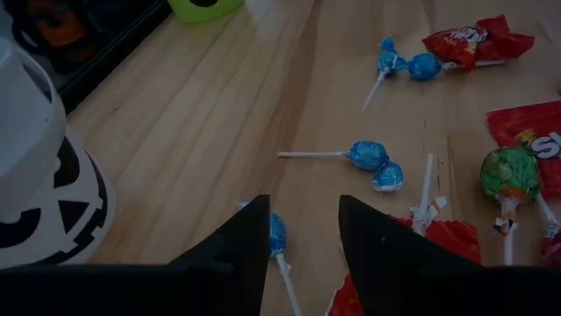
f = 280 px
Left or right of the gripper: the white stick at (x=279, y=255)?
Left

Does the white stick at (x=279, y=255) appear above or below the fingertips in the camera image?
Below

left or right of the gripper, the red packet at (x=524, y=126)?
Right

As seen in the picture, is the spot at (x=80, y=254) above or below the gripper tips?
Below

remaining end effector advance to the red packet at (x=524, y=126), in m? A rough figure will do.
0.08 m

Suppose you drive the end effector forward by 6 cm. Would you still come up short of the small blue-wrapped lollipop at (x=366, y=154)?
Yes

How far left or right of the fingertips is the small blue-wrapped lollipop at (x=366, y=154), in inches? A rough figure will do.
Right 2 in

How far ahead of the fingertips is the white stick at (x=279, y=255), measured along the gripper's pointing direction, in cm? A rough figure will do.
4 cm

